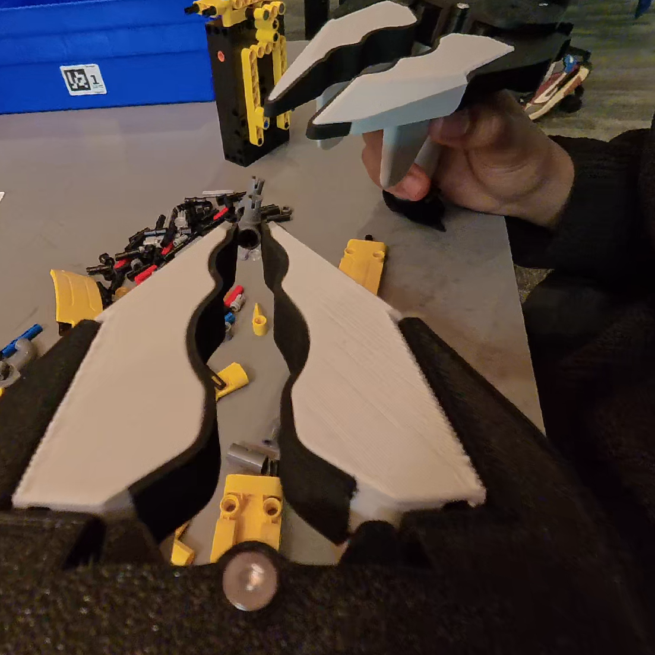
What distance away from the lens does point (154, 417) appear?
7.4 centimetres

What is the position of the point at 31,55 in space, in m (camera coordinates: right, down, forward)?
(-0.287, -0.264, 0.400)

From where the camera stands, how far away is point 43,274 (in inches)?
11.14

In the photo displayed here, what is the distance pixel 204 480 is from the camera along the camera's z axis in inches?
2.90

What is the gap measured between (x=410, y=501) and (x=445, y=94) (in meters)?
0.160

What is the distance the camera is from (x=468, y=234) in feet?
1.017

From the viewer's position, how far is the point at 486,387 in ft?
0.290

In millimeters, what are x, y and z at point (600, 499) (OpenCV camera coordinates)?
(106, 67, 220)

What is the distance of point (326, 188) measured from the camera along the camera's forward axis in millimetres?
346

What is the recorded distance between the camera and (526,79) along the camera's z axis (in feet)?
0.657

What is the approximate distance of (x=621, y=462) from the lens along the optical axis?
222 millimetres

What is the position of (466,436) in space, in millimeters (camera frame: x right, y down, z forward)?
(20, 16, 79)

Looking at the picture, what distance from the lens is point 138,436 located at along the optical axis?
70 mm
